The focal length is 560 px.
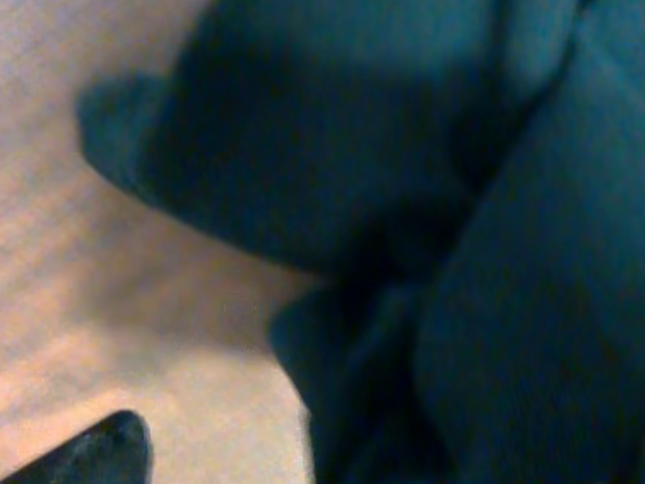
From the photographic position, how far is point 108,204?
15.1 cm

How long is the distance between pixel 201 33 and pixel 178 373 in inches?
3.45

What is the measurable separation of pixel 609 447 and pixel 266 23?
0.11 m

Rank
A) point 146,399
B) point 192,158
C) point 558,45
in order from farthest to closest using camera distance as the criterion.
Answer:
point 146,399 > point 192,158 > point 558,45

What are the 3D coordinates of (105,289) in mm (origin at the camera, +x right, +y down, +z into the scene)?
(-57, 13, 153)

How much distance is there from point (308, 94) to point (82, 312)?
8.5 cm

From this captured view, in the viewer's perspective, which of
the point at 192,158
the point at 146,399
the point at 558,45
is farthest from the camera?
the point at 146,399

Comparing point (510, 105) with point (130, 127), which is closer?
point (510, 105)

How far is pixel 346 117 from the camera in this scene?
0.404 feet

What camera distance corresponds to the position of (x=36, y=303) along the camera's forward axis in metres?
0.16

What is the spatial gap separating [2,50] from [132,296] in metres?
0.07

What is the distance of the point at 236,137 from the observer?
12.9 cm

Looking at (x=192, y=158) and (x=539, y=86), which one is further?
(x=192, y=158)

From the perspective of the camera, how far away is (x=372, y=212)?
121 millimetres

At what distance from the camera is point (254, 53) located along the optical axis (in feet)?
0.43

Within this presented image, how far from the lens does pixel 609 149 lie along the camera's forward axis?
0.10 meters

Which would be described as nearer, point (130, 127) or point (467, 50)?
point (467, 50)

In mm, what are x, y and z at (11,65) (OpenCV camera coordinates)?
(-81, -46, 154)

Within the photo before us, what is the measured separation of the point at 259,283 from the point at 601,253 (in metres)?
0.08

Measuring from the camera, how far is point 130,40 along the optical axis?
14.8 cm

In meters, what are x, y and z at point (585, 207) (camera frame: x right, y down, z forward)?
(0.047, -0.006, 0.094)

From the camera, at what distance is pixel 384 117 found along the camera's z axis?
12.1 centimetres
